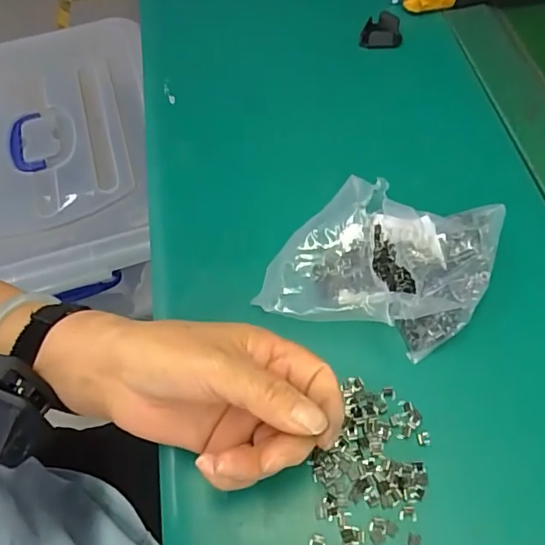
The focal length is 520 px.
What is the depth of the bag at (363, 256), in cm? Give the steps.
Edge pixels: (294, 232), (483, 296)
Real span ≈ 13.5 cm
Apparent span = √((483 − 294)² + (296 − 232)²) = 200 px
Depth = focal length × real span / apparent span = 520 × 13.5 / 200 = 35.1 cm
